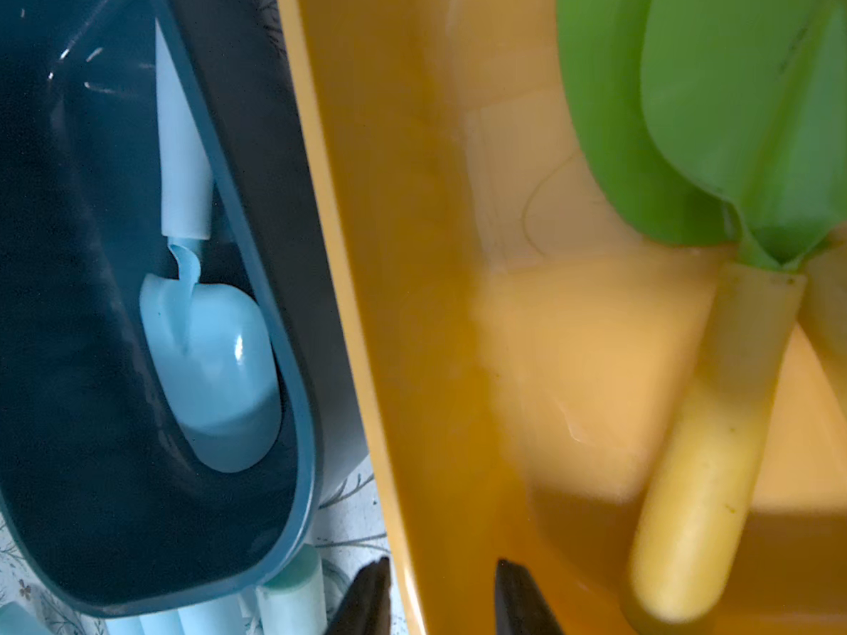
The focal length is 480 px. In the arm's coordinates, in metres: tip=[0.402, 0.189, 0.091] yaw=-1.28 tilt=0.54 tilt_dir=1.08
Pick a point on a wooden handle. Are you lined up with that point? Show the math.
Wooden handle: pixel (702, 481)
Going straight down, the gripper lands at: (535, 458)
Gap right in the image ≈ 0.048 m
Gap up in the image ≈ 0.011 m (as if seen from straight overhead; perspective puts the point's pixel below the landing spot)
Image right, in the arm's axes = (cos(yaw), sin(yaw)) = (cos(-1.28), sin(-1.28)) = (0.287, -0.958)
Image up, in the arm's axes = (-sin(yaw), cos(yaw)) = (0.958, 0.287)
Move = gap right × image right + gap up × image up = 0.048 × (0.287, -0.958) + 0.011 × (0.958, 0.287) = (0.024, -0.043) m
Target = tip + move = (0.402, 0.189) + (0.024, -0.043) = (0.426, 0.146) m
Distance to move = √(0.024² + (-0.043)²) = 0.049 m
Lined up (within 0.02 m)? 0.049 ≥ 0.02, so no
